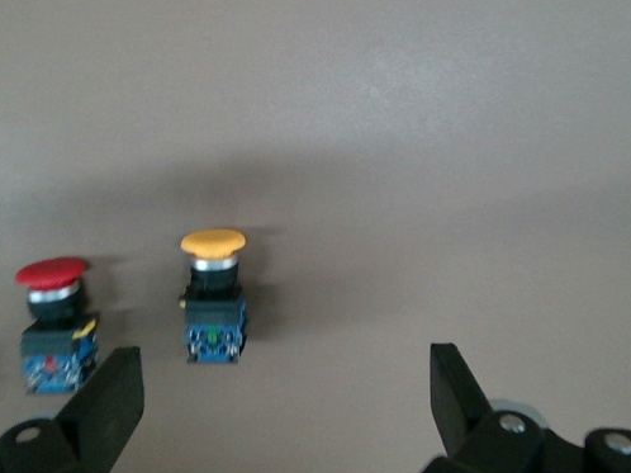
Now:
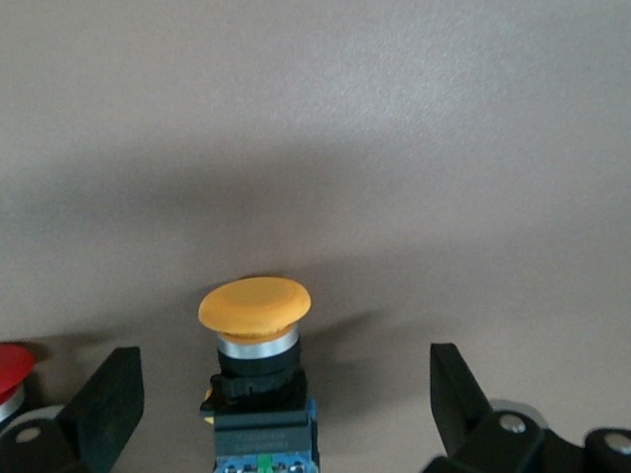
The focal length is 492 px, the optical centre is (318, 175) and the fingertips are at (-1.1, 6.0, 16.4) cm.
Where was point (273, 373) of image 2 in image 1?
[220, 280]
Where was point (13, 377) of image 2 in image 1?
[74, 273]
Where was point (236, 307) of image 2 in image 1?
[202, 241]
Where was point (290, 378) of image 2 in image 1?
[230, 284]
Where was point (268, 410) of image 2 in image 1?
[216, 299]
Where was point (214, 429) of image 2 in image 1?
[185, 310]
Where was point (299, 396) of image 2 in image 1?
[234, 294]
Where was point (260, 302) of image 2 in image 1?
[216, 240]
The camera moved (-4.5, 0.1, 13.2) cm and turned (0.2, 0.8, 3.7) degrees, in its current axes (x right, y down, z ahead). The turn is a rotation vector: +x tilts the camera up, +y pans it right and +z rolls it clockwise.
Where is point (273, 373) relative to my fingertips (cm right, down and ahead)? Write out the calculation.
Same point in image 1: (220, 280)
Lens distortion: small
Without the rotation = (220, 280) rotated by (-0.2, -0.8, -3.7) degrees = (220, 288)
Parallax in y = 288 - 373 = -85 px
Pixels from centre = 288 - 175 = 113 px
Depth = (focal length · move down - pixels from centre · move ahead) / parallax = (492 · 0.1 - 113 · 13.2) / (-85) = (49.2 - 1491.6) / (-85) = -1442.4 / (-85) = 17.0 cm
Right of the camera = (x - centre x) · depth / focal length = (273 - 318) · 17.0 / 492 = -1.6 cm
Down from the camera = (y - centre y) · depth / focal length = (373 - 175) · 17.0 / 492 = 6.8 cm
Offset = (right, down, depth) - fingertips = (-1.6, 6.8, 17.0) - (-1.1, 6.0, 16.4) = (-0.5, 0.8, 0.6) cm
Between the fingers? yes
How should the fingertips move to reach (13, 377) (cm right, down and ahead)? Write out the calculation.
Same point in image 1: (74, 273)
Lens distortion: small
Without the rotation = (74, 273) rotated by (-0.2, -0.8, -3.7) degrees = (72, 291)
Parallax in y = 291 - 377 = -86 px
Pixels from centre = 291 - 175 = 116 px
Depth = (focal length · move down - pixels from centre · move ahead) / parallax = (492 · 0.1 - 116 · 13.2) / (-86) = (49.2 - 1531.2) / (-86) = -1482 / (-86) = 17.2 cm
Right of the camera = (x - centre x) · depth / focal length = (13 - 318) · 17.2 / 492 = -10.7 cm
Down from the camera = (y - centre y) · depth / focal length = (377 - 175) · 17.2 / 492 = 7.1 cm
Offset = (right, down, depth) - fingertips = (-10.7, 7.1, 17.2) - (-1.1, 6.0, 16.4) = (-9.6, 1.1, 0.8) cm
Between the fingers? no
